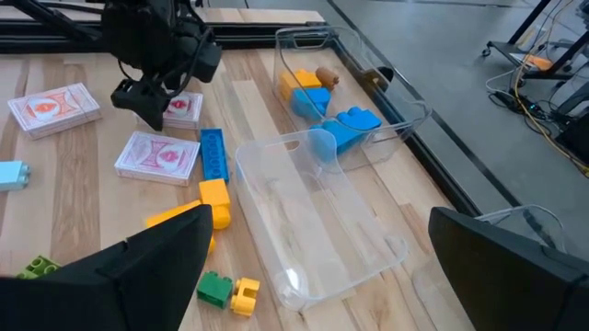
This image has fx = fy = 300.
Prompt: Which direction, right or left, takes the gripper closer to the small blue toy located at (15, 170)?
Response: left

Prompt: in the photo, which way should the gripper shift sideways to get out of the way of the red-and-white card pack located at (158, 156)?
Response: right

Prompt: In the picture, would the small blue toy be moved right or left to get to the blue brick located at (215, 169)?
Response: right

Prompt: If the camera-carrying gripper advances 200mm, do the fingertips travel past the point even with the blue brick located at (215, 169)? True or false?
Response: false

